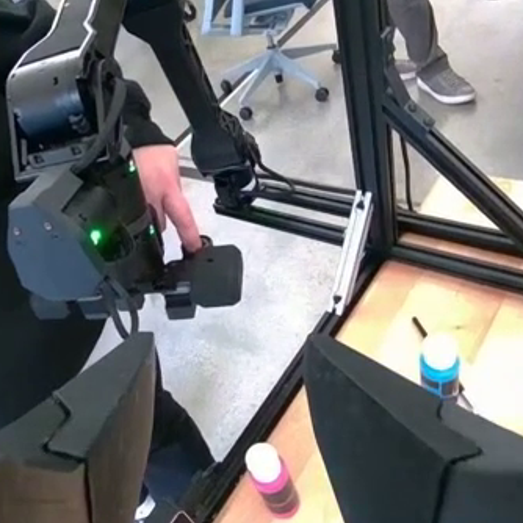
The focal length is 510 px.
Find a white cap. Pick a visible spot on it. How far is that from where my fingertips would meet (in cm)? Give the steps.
Where the fingertips would meet: at (236, 354), depth ≈ 10.9 cm
White cap: at (263, 467), depth ≈ 42.9 cm
Forward = object depth − fingertip depth = 42.9 − 10.9 = 32.0 cm
Right of the fingertips ≈ 5.4 cm
Down from the fingertips ≈ 15.0 cm
Straight-line distance = √(forward² + right² + down²) = √(32.0² + 5.4² + 15.0²) = 35.8 cm
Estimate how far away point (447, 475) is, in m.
0.058
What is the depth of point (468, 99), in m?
2.128
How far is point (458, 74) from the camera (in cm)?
223.4
